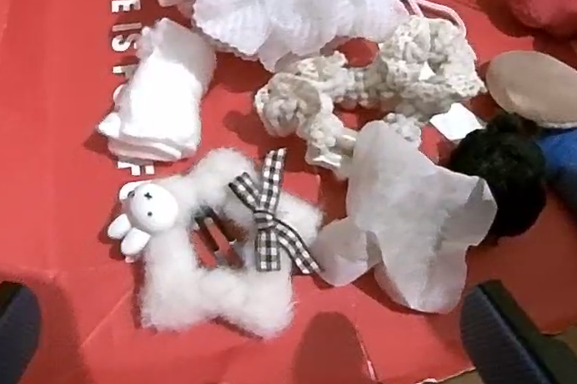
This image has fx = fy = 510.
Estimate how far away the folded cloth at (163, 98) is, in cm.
17.6
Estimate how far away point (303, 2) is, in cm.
15.6
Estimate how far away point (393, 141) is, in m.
0.156
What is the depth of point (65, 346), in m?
0.140
